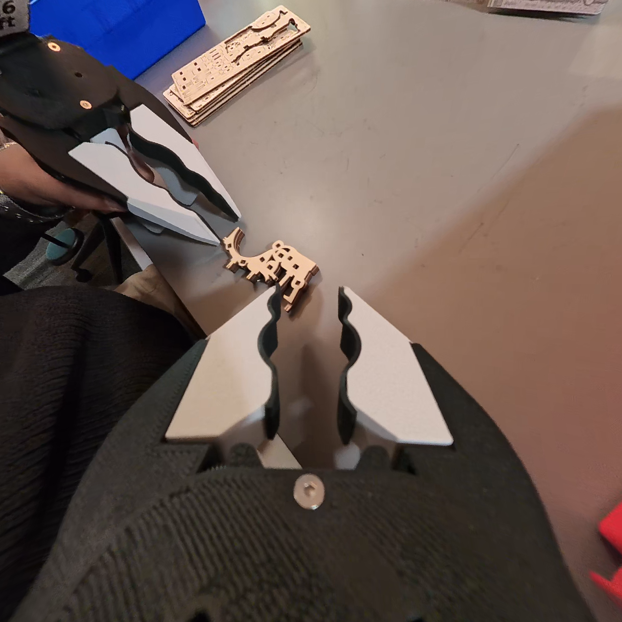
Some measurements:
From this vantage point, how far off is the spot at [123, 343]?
Around 21.2 centimetres

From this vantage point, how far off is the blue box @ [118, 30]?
Around 35.5 centimetres

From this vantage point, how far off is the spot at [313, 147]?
Around 23.9 centimetres

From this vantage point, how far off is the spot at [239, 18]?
Around 38.4 centimetres

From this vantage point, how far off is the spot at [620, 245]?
Around 14.3 centimetres

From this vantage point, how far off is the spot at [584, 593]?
Around 10.1 centimetres

